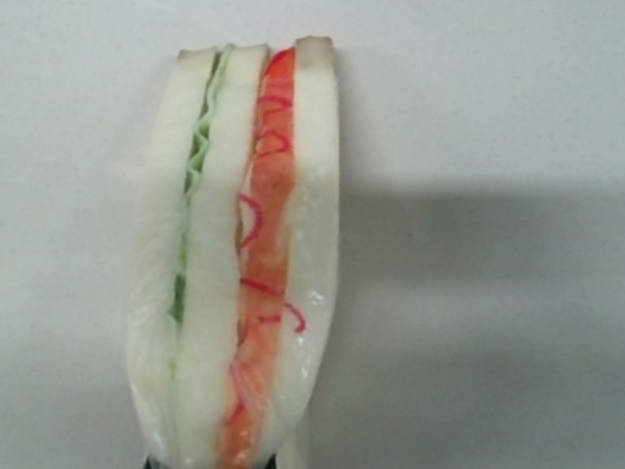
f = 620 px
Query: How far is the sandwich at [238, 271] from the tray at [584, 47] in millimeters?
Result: 127
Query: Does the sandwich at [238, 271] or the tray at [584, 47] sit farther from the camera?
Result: tray
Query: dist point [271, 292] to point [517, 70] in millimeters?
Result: 108
